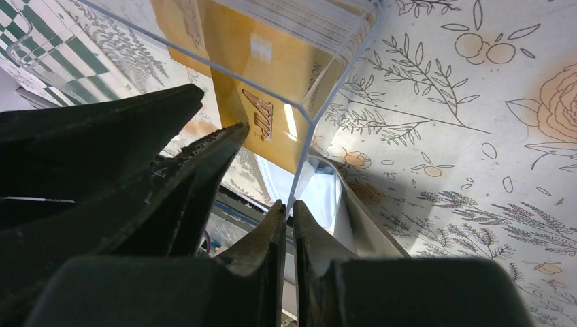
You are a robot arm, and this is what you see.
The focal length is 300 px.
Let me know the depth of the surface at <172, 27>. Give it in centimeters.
Estimated at 17.4 centimeters.
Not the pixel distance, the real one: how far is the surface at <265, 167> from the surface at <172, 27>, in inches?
It comes to 4.8 inches.
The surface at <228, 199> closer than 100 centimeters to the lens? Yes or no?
Yes
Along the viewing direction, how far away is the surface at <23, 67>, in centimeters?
The camera is 42.9 centimeters from the surface at <23, 67>.
